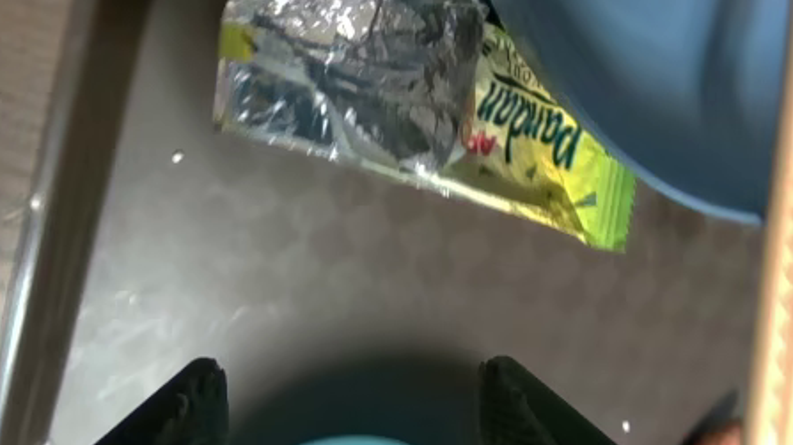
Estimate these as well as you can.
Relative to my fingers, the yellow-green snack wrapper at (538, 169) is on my right.
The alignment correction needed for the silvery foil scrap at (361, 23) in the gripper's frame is 0.4 cm right and 4.7 cm up.
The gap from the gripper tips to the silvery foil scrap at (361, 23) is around 8.2 cm.
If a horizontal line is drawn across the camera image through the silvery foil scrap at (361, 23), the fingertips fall below it.
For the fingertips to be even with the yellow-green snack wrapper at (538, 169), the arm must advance 8.2 cm.
